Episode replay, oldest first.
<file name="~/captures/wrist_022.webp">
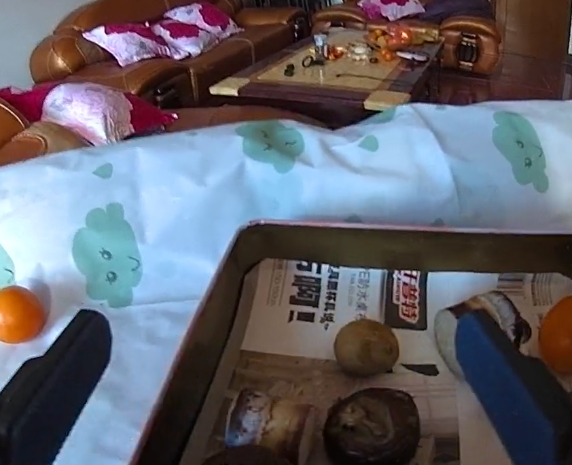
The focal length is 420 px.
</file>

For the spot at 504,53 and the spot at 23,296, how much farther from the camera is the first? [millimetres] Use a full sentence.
The additional distance from the camera to the spot at 504,53, beyond the spot at 23,296, is 3351 mm.
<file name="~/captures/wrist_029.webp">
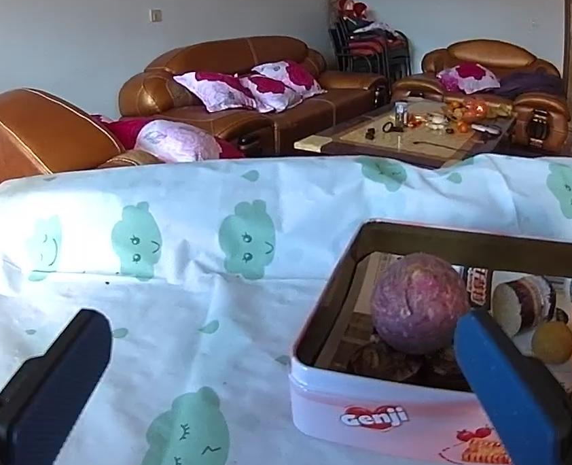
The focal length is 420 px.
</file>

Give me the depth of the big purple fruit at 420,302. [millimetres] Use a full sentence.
The big purple fruit at 420,302 is at a depth of 182 mm.
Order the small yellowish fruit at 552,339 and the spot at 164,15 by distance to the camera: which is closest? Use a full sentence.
The nearer to the camera, of the small yellowish fruit at 552,339 and the spot at 164,15, is the small yellowish fruit at 552,339.
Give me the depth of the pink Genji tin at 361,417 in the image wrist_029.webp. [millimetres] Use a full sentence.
As far as I can tell, the pink Genji tin at 361,417 in the image wrist_029.webp is 168 mm from the camera.
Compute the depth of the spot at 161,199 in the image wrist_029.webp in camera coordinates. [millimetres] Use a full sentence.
The spot at 161,199 in the image wrist_029.webp appears at a camera distance of 330 mm.
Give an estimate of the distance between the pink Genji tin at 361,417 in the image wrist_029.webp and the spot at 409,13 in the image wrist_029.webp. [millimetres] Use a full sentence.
From the pink Genji tin at 361,417 in the image wrist_029.webp to the spot at 409,13 in the image wrist_029.webp it is 4571 mm.
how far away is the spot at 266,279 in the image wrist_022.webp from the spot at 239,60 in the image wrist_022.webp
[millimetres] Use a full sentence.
The spot at 239,60 in the image wrist_022.webp and the spot at 266,279 in the image wrist_022.webp are 2518 mm apart.
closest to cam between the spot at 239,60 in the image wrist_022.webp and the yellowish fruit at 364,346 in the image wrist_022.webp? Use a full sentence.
Comparing how far the spot at 239,60 in the image wrist_022.webp and the yellowish fruit at 364,346 in the image wrist_022.webp are from the camera, the nearer is the yellowish fruit at 364,346 in the image wrist_022.webp.
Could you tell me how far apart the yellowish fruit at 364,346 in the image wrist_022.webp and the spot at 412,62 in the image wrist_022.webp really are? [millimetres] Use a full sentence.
The Euclidean distance from the yellowish fruit at 364,346 in the image wrist_022.webp to the spot at 412,62 in the image wrist_022.webp measures 1826 mm.
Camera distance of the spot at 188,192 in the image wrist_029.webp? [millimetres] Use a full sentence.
Looking through the camera, the spot at 188,192 in the image wrist_029.webp is about 334 mm away.
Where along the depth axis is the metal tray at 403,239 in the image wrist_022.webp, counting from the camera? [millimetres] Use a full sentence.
Along the camera's viewing axis, the metal tray at 403,239 in the image wrist_022.webp is 205 mm out.
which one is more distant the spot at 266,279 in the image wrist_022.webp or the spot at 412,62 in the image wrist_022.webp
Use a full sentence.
Of the spot at 266,279 in the image wrist_022.webp and the spot at 412,62 in the image wrist_022.webp, the camera is farther from the spot at 412,62 in the image wrist_022.webp.
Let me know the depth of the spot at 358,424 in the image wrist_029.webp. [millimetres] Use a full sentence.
The spot at 358,424 in the image wrist_029.webp is at a depth of 171 mm.
